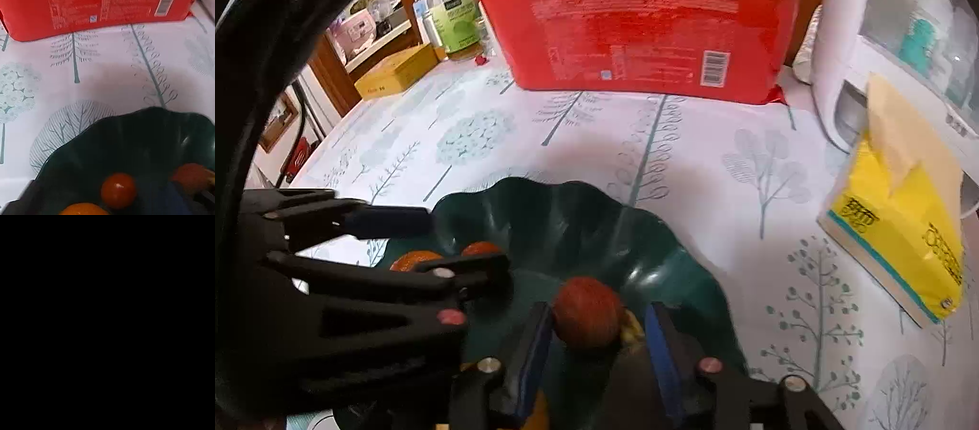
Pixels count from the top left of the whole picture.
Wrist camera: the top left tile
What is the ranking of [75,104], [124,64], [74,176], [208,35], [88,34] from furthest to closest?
[208,35] > [88,34] > [124,64] > [75,104] > [74,176]

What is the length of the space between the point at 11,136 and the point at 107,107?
10.1 cm

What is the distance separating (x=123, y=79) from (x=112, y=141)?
82mm

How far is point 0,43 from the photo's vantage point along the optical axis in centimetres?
23.7

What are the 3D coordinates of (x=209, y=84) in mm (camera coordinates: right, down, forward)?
(129, -33, 216)

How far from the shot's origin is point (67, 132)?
6.90 inches

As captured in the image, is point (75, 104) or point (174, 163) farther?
point (75, 104)

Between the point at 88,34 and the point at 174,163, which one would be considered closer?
the point at 174,163

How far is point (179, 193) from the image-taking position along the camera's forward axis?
9.1cm

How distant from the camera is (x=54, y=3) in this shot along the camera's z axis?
0.617 ft

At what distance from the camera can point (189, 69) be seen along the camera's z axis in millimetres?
225

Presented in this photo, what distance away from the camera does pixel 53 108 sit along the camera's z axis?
0.187 m

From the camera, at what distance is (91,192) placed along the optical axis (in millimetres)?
142

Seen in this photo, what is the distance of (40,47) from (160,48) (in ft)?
0.513

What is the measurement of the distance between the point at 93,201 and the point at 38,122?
0.305ft

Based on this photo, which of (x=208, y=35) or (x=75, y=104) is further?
(x=208, y=35)

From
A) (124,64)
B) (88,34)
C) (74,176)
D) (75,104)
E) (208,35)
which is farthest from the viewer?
(208,35)

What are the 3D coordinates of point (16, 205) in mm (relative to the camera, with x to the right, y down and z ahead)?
(-43, 45, 74)

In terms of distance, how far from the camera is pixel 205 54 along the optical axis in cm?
24.4

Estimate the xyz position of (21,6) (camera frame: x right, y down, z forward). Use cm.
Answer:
(-9.3, -11.6, 17.5)

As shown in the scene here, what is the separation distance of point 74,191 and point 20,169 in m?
0.058

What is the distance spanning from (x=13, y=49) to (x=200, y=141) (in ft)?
0.825

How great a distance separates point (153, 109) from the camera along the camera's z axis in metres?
0.159
